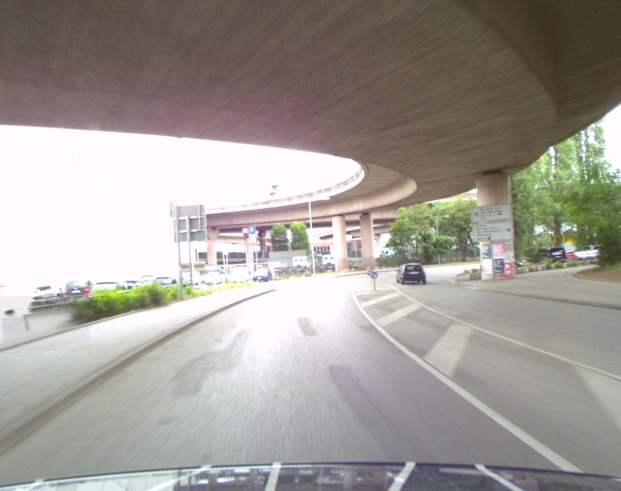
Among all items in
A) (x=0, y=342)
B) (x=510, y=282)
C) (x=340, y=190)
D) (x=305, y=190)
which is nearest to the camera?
(x=0, y=342)

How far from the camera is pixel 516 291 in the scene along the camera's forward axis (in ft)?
60.3

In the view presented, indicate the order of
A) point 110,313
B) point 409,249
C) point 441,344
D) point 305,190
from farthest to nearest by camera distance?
1. point 409,249
2. point 305,190
3. point 110,313
4. point 441,344

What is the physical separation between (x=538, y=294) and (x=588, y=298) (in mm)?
2301

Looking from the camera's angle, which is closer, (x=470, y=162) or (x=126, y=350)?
(x=126, y=350)

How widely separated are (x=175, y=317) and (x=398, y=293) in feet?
38.4

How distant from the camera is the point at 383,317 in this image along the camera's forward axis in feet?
38.9

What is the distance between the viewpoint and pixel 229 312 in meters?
14.0

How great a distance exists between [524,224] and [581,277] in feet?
85.6

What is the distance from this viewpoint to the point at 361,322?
11080 mm

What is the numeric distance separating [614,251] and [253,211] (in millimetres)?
58762

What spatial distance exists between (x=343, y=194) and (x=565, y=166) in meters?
30.7

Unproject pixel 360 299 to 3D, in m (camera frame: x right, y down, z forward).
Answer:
(2.08, 2.39, 17.54)

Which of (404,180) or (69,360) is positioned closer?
(69,360)

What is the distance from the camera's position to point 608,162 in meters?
61.9

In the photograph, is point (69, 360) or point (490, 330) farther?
point (490, 330)

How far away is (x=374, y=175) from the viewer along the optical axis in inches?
1521

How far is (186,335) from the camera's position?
955cm

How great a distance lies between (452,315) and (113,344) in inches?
364

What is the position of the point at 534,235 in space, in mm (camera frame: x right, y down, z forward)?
(28383, -1088, 53723)

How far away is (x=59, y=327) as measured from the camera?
43.8 feet

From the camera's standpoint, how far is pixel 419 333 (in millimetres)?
9222

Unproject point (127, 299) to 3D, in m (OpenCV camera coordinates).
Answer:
(-6.82, 1.99, 13.97)
